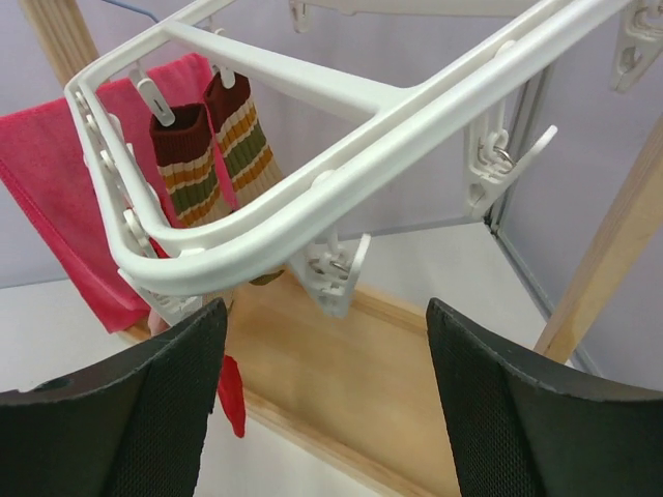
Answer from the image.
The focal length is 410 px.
Q: Want the red-pink towel located at (45,175) farther from the image centre? Push it from which side, right or left?
A: Right
Q: In normalised coordinates running from -1 at the right edge to +1 at the left edge, is the white clip located at (640,36)'s horizontal coordinate negative or positive?
A: Negative
